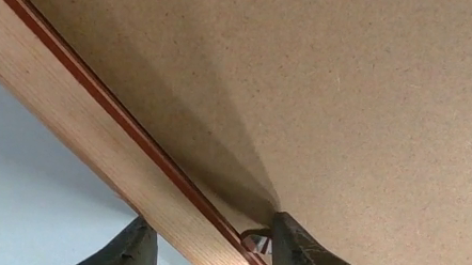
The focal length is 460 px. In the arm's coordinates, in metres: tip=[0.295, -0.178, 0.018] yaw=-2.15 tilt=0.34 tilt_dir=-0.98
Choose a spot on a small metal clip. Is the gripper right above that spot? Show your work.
Small metal clip: pixel (257, 240)
Going straight down, the gripper lands at: (215, 223)
Offset right in the image ≈ 0.014 m
Offset up in the image ≈ -0.009 m
Image right, in the arm's axes = (cos(yaw), sin(yaw)) = (cos(-2.15), sin(-2.15)) = (-0.547, -0.837)
Image up, in the arm's axes = (-sin(yaw), cos(yaw)) = (0.837, -0.547)
Move = offset right × image right + offset up × image up = 0.014 × (-0.547, -0.837) + (-0.009) × (0.837, -0.547) = (-0.015, -0.007) m
Goal = tip + move = (0.295, -0.178) + (-0.015, -0.007) = (0.280, -0.185) m
Length of the move = √((-0.015)² + (-0.007)²) = 0.017 m
Lined up (within 0.02 m)? 0.017 < 0.02, so yes
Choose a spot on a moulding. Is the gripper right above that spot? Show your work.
Moulding: pixel (30, 68)
Going straight down, the gripper lands at: (215, 223)
Offset right in the image ≈ -0.045 m
Offset up in the image ≈ 0.058 m
Image right, in the arm's axes = (cos(yaw), sin(yaw)) = (cos(-2.15), sin(-2.15)) = (-0.547, -0.837)
Image up, in the arm's axes = (-sin(yaw), cos(yaw)) = (0.837, -0.547)
Move = offset right × image right + offset up × image up = -0.045 × (-0.547, -0.837) + 0.058 × (0.837, -0.547) = (0.073, 0.006) m
Goal = tip + move = (0.295, -0.178) + (0.073, 0.006) = (0.368, -0.172) m
Length of the move = √(0.073² + 0.006²) = 0.073 m
Lined up (within 0.02 m)? 0.073 ≥ 0.02, so no
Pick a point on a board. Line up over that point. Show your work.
Board: pixel (405, 68)
Going straight down, the gripper lands at: (215, 223)
Offset right in the image ≈ 0.056 m
Offset up in the image ≈ 0.050 m
Image right, in the arm's axes = (cos(yaw), sin(yaw)) = (cos(-2.15), sin(-2.15)) = (-0.547, -0.837)
Image up, in the arm's axes = (-sin(yaw), cos(yaw)) = (0.837, -0.547)
Move = offset right × image right + offset up × image up = 0.056 × (-0.547, -0.837) + 0.050 × (0.837, -0.547) = (0.011, -0.074) m
Goal = tip + move = (0.295, -0.178) + (0.011, -0.074) = (0.306, -0.252) m
Length of the move = √(0.011² + (-0.074)²) = 0.075 m
Already lined up (within 0.02 m)? 0.075 ≥ 0.02, so no
